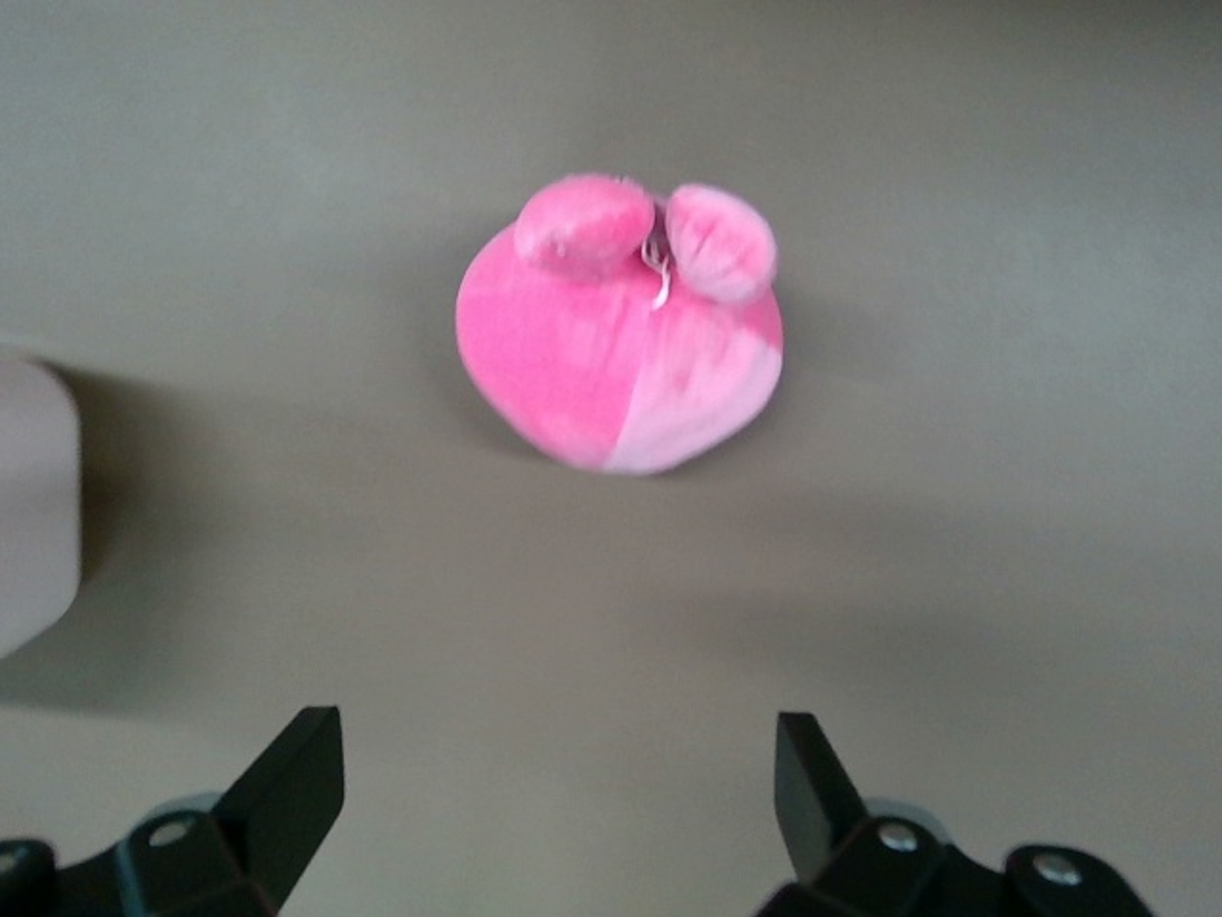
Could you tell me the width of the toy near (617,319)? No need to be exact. 174 mm
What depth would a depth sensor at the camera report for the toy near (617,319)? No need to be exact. 364 mm
